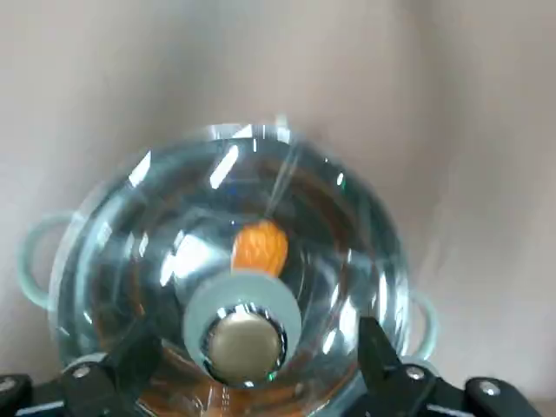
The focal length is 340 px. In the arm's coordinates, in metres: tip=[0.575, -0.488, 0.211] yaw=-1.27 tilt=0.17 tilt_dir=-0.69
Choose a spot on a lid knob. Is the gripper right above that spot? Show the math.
Lid knob: pixel (242, 345)
Spot straight below the gripper: (259, 310)
Error right in the image ≈ -0.008 m
Error up in the image ≈ -0.016 m
Image right, in the arm's axes = (cos(yaw), sin(yaw)) = (cos(-1.27), sin(-1.27)) = (0.296, -0.955)
Image up, in the arm's axes = (-sin(yaw), cos(yaw)) = (0.955, 0.296)
Move = error right × image right + error up × image up = -0.008 × (0.296, -0.955) + (-0.016) × (0.955, 0.296) = (-0.018, 0.003) m
New position = tip + move = (0.575, -0.488) + (-0.018, 0.003) = (0.557, -0.485) m
Distance to move = √((-0.018)² + 0.003²) = 0.018 m
Lined up (within 0.02 m)? 0.018 < 0.02, so yes
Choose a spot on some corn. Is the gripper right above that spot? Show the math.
Corn: pixel (257, 246)
Spot straight below the gripper: (259, 310)
Error right in the image ≈ 0.005 m
Error up in the image ≈ 0.019 m
Image right, in the arm's axes = (cos(yaw), sin(yaw)) = (cos(-1.27), sin(-1.27)) = (0.296, -0.955)
Image up, in the arm's axes = (-sin(yaw), cos(yaw)) = (0.955, 0.296)
Move = error right × image right + error up × image up = 0.005 × (0.296, -0.955) + 0.019 × (0.955, 0.296) = (0.020, 0.001) m
New position = tip + move = (0.575, -0.488) + (0.020, 0.001) = (0.595, -0.487) m
Distance to move = √(0.020² + 0.001²) = 0.02002 m
Lined up (within 0.02 m)? 0.02002 ≥ 0.02, so no
